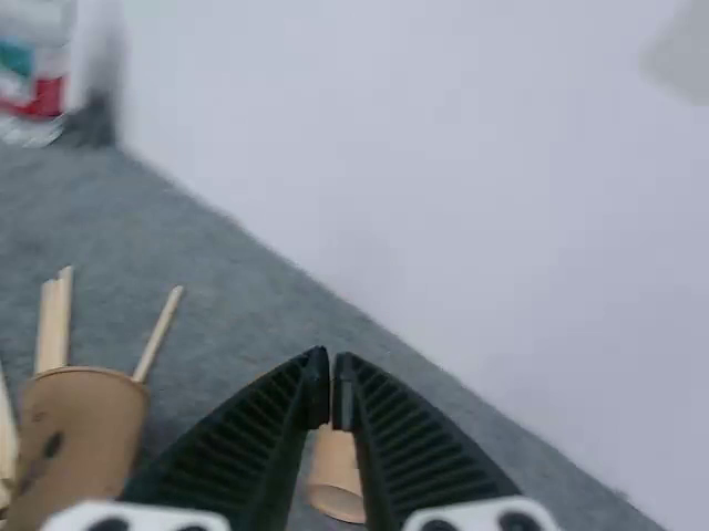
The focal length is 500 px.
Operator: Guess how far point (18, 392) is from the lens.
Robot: About 34.5 cm.
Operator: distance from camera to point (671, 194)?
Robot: Roughly 37.5 cm from the viewpoint.
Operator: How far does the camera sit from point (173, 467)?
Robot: The depth is 8.3 cm.
